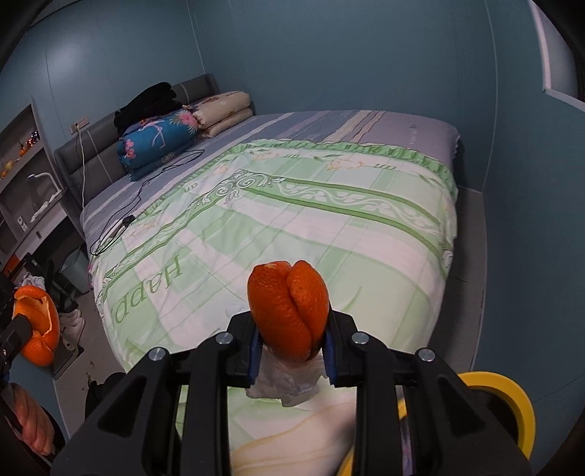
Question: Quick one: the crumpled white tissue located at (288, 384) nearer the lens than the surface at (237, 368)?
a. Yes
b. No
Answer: b

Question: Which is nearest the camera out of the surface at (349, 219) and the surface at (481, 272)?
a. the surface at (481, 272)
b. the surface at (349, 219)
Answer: b

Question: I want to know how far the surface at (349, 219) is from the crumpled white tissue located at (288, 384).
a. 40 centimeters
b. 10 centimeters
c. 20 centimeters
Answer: a

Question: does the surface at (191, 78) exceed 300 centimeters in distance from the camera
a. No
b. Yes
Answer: a

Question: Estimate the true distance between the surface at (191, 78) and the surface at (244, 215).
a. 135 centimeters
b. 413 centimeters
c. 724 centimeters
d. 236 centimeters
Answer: d

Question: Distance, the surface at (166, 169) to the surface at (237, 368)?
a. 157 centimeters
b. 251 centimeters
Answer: a

